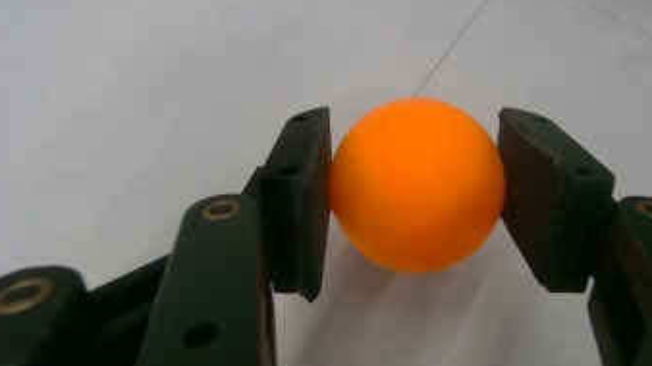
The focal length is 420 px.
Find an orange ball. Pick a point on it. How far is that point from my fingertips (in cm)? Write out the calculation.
Where the fingertips would meet: pixel (405, 161), depth ≈ 10.8 cm
Orange ball: pixel (417, 182), depth ≈ 8.0 cm
Ahead = object depth - fingertip depth = 8.0 - 10.8 = -2.8 cm
Right of the fingertips ≈ 0.1 cm
Down from the fingertips ≈ 0.5 cm
Total distance = sqrt(ahead^2 + right^2 + down^2) = sqrt((-2.8)^2 + 0.1^2 + 0.5^2) = 2.8 cm
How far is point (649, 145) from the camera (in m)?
0.152
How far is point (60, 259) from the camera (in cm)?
11.7
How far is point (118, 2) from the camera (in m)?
0.153
